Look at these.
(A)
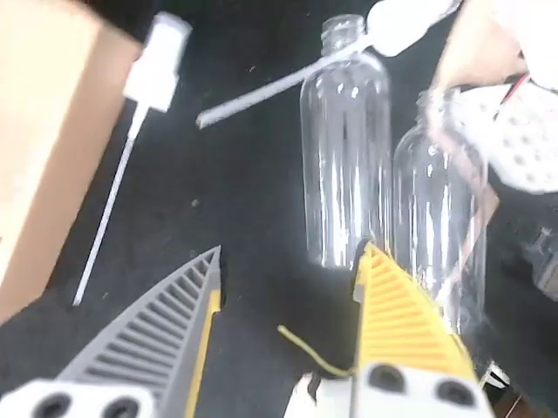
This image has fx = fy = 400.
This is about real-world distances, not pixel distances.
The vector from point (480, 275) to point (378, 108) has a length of 11 cm.
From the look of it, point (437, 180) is 21 cm from the camera.
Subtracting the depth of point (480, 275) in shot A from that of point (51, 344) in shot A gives 3 cm.
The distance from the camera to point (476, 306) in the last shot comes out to 22 cm.
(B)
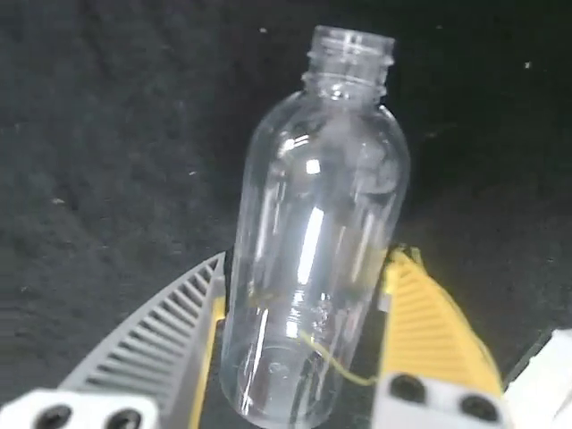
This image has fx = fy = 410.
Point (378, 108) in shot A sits 21 cm from the camera.
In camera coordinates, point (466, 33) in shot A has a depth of 21 cm.
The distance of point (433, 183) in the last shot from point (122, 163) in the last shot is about 10 cm.
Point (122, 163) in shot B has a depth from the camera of 13 cm.
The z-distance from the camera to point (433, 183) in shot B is 13 cm.
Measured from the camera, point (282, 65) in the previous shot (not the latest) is 22 cm away.
